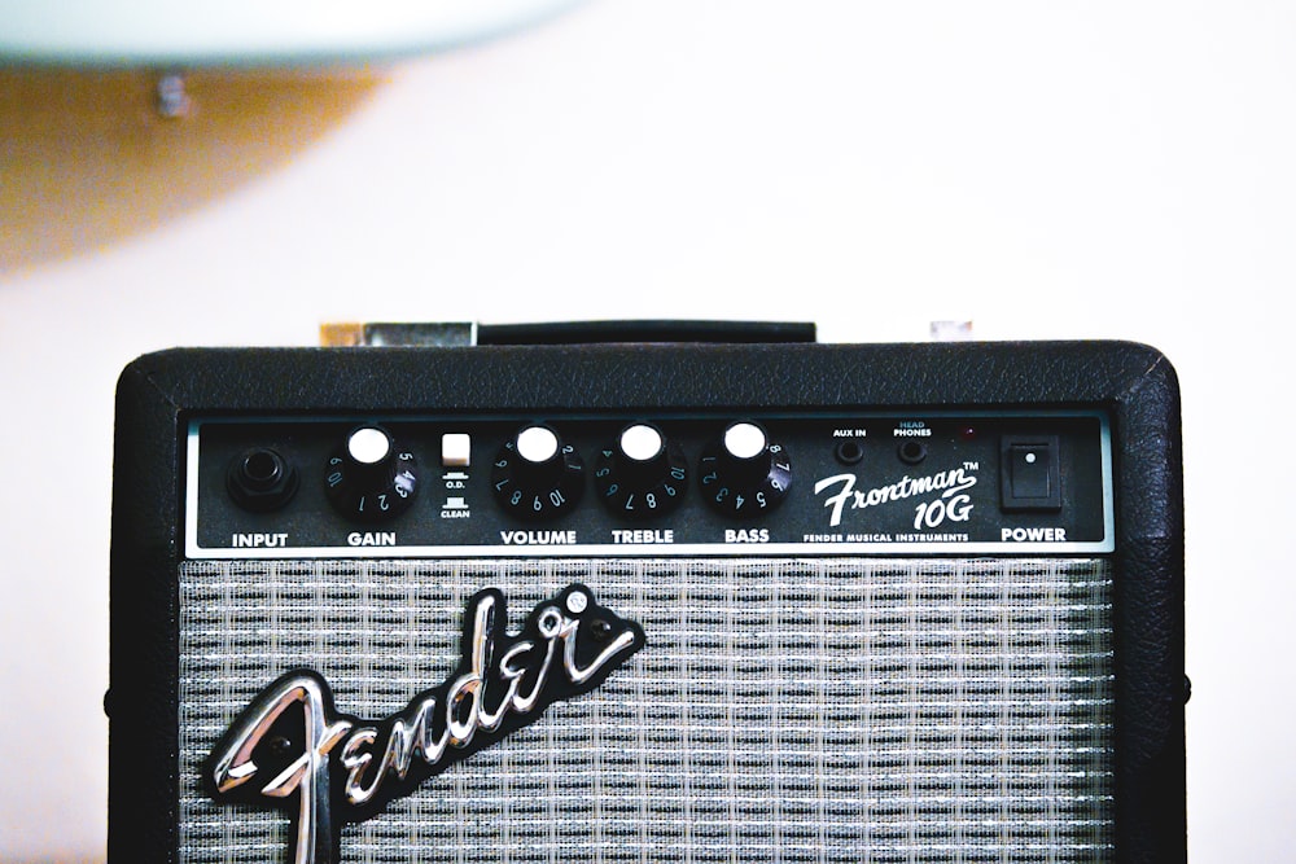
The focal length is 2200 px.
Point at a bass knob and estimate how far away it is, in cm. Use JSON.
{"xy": [744, 472], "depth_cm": 56.5}
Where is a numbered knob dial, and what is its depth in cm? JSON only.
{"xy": [538, 474], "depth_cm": 56.6}
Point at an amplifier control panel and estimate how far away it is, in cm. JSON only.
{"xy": [644, 483], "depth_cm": 56.7}
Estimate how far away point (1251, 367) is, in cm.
74.8
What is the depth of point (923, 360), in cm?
56.8
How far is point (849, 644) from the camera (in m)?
0.565
